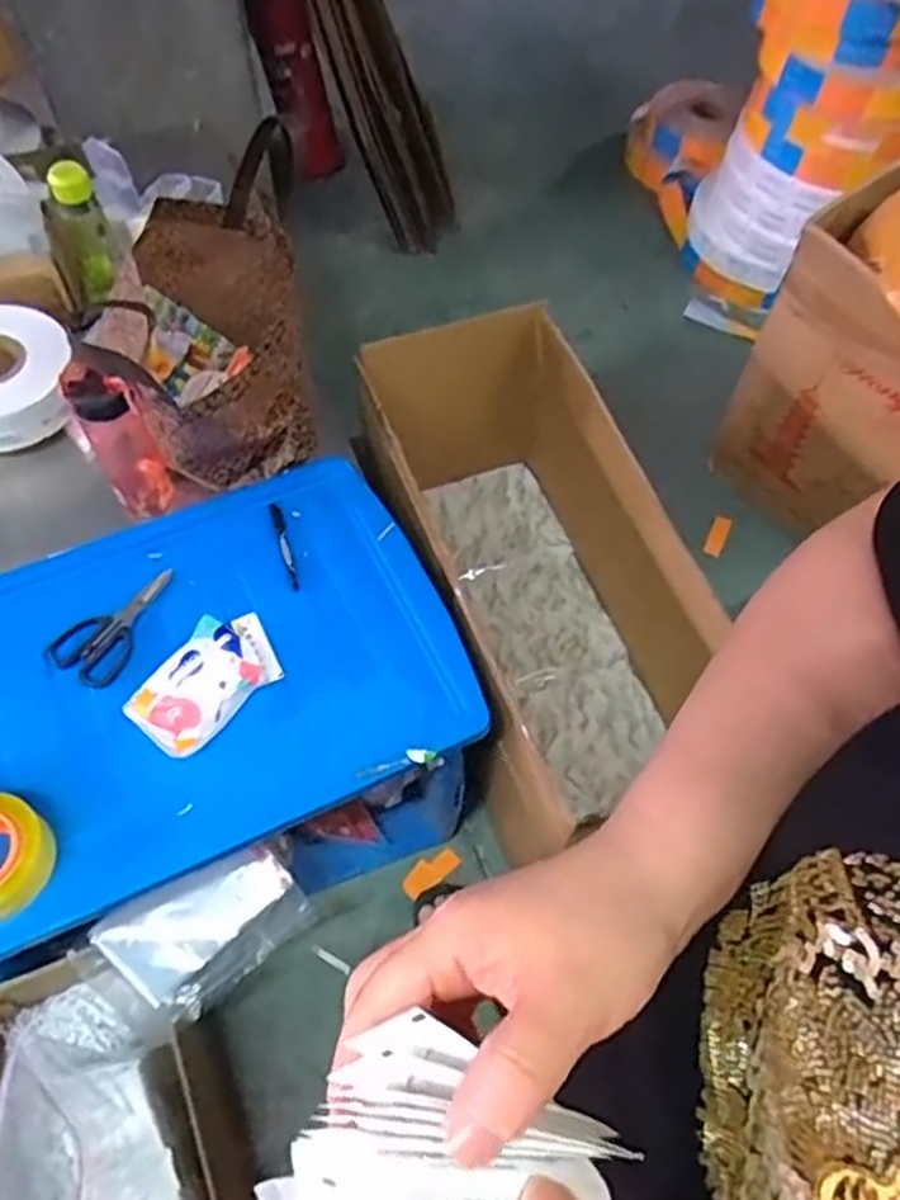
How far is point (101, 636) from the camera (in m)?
0.963
